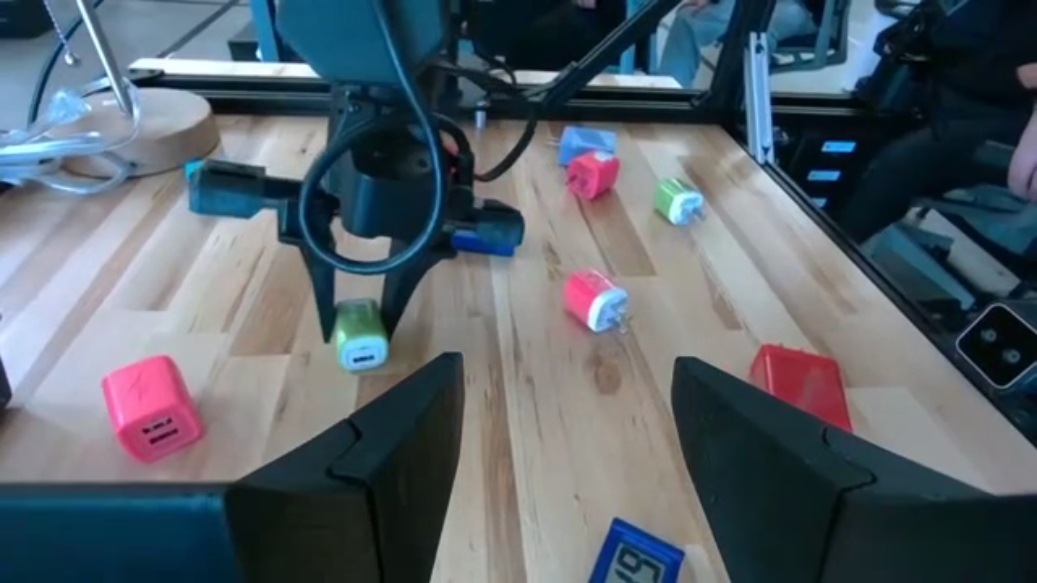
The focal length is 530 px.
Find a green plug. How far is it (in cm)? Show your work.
Pixel: (363, 339)
Edge pixels: (353, 300), (366, 370)
Apparent size = √((366 − 353)² + (370 − 300)²) = 71 px
Actual size ≈ 4.4 cm
Depth = focal length × actual size ÷ apparent size = 530 × 4.4 ÷ 71 = 32.8 cm
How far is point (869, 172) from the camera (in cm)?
74.3
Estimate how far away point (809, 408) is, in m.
0.29
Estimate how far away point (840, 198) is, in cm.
76.4
